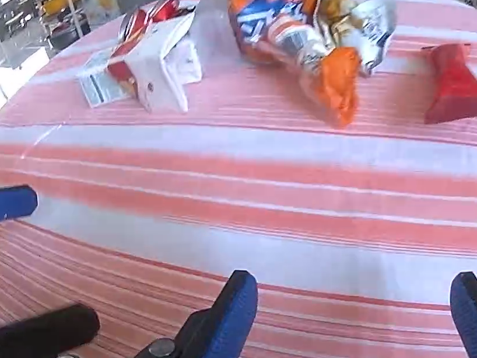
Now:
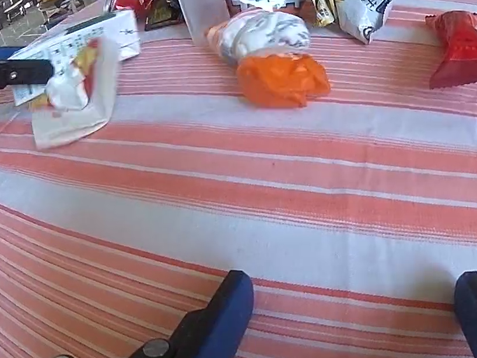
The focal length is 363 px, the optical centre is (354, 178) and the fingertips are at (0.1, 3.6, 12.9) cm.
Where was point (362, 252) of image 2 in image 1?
[363, 262]
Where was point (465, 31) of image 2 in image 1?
[455, 70]
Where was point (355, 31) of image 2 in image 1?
[358, 65]
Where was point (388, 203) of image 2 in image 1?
[386, 223]
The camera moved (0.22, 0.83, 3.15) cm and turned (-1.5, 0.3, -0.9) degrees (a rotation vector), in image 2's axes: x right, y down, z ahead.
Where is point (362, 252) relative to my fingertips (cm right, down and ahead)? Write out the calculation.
Same point in image 1: (363, 262)
Lens distortion: small
Without the rotation = (363, 262) rotated by (1.5, -0.3, 0.9) degrees = (360, 252)
Disparity in x = 360 - 362 = -2 px, too small to triangulate
Depth: about 14.0 cm
Right of the camera = (x - centre x) * depth / focal length = (362 - 354) * 14.0 / 363 = 0.3 cm
Down from the camera = (y - centre y) * depth / focal length = (252 - 178) * 14.0 / 363 = 2.9 cm
Offset = (right, down, depth) - fingertips = (0.3, 2.9, 14.0) - (0.1, 3.6, 12.9) = (0.2, -0.7, 1.1) cm
Is that point where the fingertips would close? maybe
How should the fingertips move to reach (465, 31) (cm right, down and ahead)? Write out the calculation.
Same point in image 1: (455, 70)
Lens distortion: too large to triangulate
Depth: about 18.7 cm
Right of the camera: about 6.3 cm
Down from the camera: about -8.3 cm
Offset = (right, down, depth) - fingertips = (6.3, -8.3, 18.7) - (0.1, 3.6, 12.9) = (6.2, -11.9, 5.8) cm
Is that point where the fingertips would close? no
